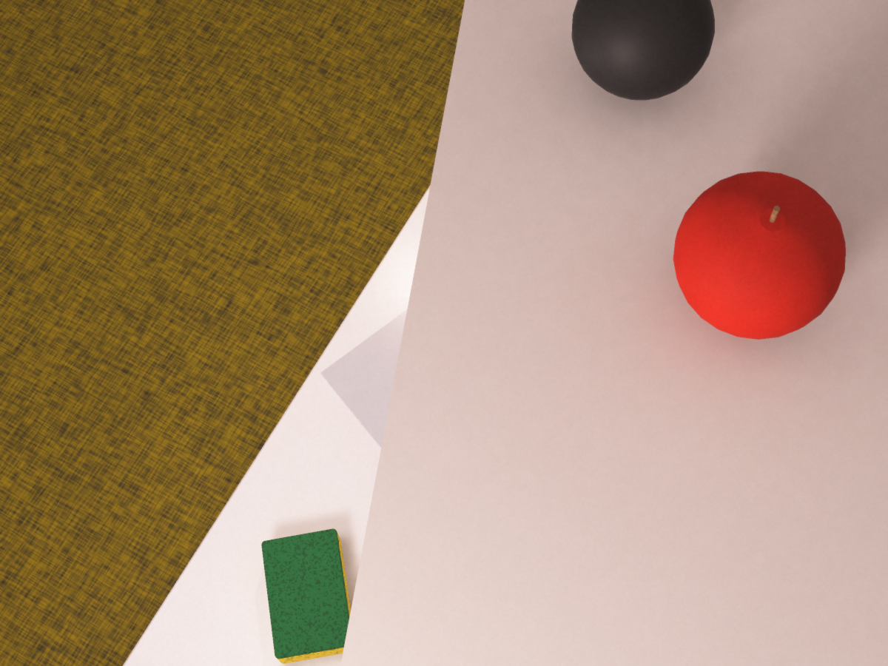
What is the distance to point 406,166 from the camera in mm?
2161

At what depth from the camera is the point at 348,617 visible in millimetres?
1237

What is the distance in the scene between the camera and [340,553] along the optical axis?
1.26 metres

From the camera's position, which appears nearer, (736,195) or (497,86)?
(736,195)

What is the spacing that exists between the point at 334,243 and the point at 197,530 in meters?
0.49

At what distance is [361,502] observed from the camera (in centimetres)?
131.3

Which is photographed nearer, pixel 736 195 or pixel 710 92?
pixel 736 195

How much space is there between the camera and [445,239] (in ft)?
2.11

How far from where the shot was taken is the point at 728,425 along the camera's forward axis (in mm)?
601

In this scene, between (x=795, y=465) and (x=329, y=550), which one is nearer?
(x=795, y=465)

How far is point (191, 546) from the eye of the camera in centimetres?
194.2

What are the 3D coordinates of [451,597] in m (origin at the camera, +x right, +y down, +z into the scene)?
(0.003, 0.112, 0.578)

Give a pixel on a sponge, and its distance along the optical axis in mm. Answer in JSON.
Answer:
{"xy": [306, 595], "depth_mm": 1246}

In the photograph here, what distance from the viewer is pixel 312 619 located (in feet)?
4.06

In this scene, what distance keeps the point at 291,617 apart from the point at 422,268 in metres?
0.68

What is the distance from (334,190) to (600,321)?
1.56 m

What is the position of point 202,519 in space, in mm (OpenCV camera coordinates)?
(-346, 268, 1956)

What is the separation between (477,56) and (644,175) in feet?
0.34
